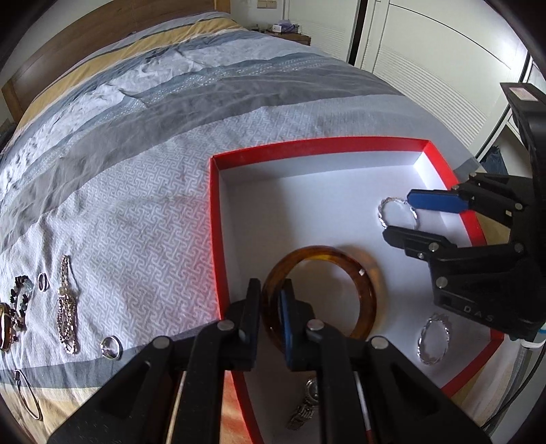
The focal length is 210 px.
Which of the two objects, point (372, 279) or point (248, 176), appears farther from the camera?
point (248, 176)

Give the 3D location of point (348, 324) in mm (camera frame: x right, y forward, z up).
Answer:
(51, 120, -62)

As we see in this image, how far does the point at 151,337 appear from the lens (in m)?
0.109

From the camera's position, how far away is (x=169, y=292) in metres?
0.124

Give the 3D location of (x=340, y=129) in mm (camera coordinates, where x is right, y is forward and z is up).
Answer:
(78, 203, 110)

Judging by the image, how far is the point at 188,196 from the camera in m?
0.158

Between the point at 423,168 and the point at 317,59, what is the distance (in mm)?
406

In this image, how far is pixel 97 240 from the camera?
13.8 cm

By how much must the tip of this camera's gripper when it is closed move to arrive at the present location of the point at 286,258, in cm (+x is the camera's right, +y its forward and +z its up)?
(1.0, 0.3, 1.7)

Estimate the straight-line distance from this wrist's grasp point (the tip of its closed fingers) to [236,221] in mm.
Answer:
50

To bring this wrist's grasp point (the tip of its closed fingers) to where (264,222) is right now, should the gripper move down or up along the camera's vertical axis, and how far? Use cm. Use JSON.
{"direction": "up", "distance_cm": 4.0}

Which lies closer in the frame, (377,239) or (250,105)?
(377,239)

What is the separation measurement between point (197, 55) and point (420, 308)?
0.697 metres

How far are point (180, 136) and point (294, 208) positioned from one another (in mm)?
147

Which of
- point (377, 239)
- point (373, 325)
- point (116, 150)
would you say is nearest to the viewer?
point (373, 325)

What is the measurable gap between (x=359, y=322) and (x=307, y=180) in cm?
11.5

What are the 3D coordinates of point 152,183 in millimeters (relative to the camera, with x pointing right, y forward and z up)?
(-106, 164, 41)

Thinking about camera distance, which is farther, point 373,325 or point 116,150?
point 116,150

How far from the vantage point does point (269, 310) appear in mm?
116

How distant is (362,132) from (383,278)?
0.539 ft

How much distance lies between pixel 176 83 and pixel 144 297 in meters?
0.374

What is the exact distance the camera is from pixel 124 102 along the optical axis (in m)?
0.272

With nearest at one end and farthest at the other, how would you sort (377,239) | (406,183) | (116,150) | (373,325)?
1. (373,325)
2. (377,239)
3. (406,183)
4. (116,150)

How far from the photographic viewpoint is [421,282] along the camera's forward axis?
13.2 cm

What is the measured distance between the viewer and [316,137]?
7.56 inches

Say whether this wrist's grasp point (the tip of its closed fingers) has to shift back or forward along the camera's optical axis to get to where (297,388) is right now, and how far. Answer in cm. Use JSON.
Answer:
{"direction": "back", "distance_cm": 3.1}

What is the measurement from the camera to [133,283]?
12.4 cm
